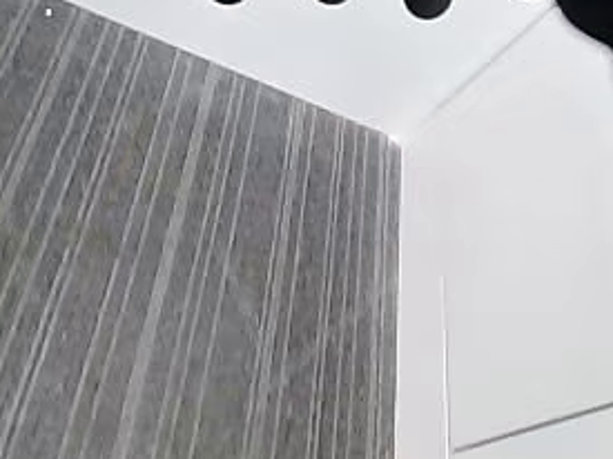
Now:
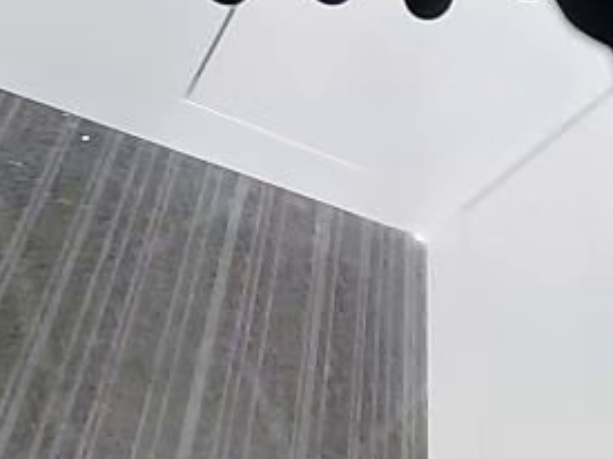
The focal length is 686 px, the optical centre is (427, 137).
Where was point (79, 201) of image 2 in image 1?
[42, 74]
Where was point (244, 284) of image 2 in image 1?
[214, 168]
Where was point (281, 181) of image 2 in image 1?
[254, 73]
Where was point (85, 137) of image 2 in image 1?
[48, 11]
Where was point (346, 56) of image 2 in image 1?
out of view
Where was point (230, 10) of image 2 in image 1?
out of view
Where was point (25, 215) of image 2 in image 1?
out of view
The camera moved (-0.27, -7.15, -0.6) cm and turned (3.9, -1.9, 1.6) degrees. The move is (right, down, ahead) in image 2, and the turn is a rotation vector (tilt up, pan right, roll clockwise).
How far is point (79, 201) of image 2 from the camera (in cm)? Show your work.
Same point in image 1: (42, 74)
Lens distortion: small
Corrected for the turn = (42, 74) rotated by (-3.9, 1.9, -1.6) degrees = (72, 132)
Shift in y = 132 - 201 = -69 px
Pixels from centre = 132 - 137 = -5 px
Depth = (focal length · move down - pixels from centre · move ahead) / shift = (686 · (-7.15) - (-5) · (-0.6)) / (-69) = (-4904.9 - 3) / (-69) = -4907.9 / (-69) = 71.1 cm
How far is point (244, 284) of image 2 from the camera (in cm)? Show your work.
Same point in image 1: (214, 168)
Lens distortion: small
Corrected for the turn = (214, 168) rotated by (-3.9, 1.9, -1.6) degrees = (239, 220)
Shift in y = 220 - 284 = -64 px
Pixels from centre = 220 - 137 = 83 px
Depth = (focal length · move down - pixels from centre · move ahead) / shift = (686 · (-7.15) - 83 · (-0.6)) / (-64) = (-4904.9 - (-49.8)) / (-64) = -4855.1 / (-64) = 75.9 cm
